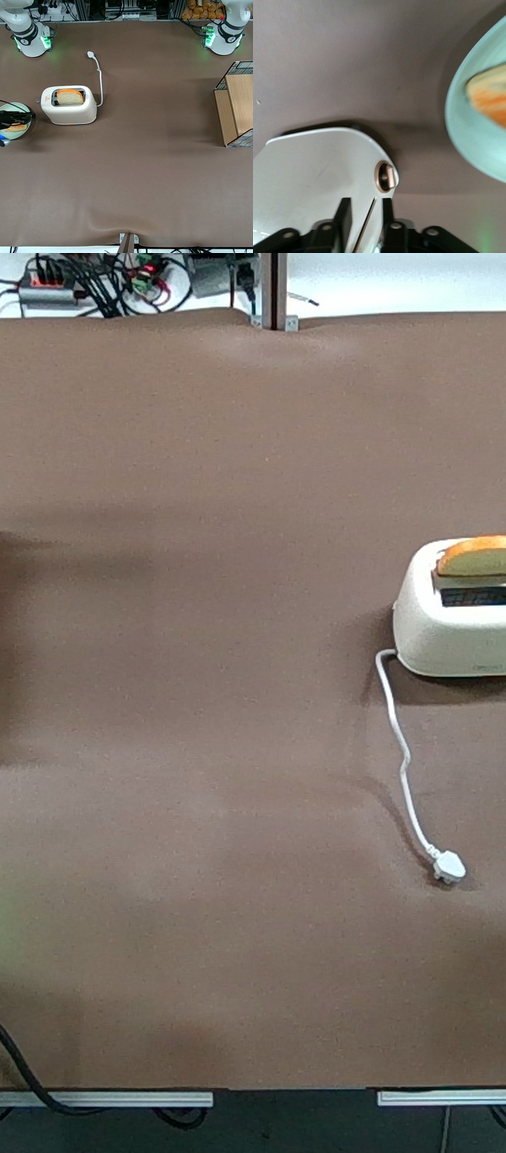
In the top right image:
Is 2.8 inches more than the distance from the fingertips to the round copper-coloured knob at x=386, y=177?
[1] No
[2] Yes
[1]
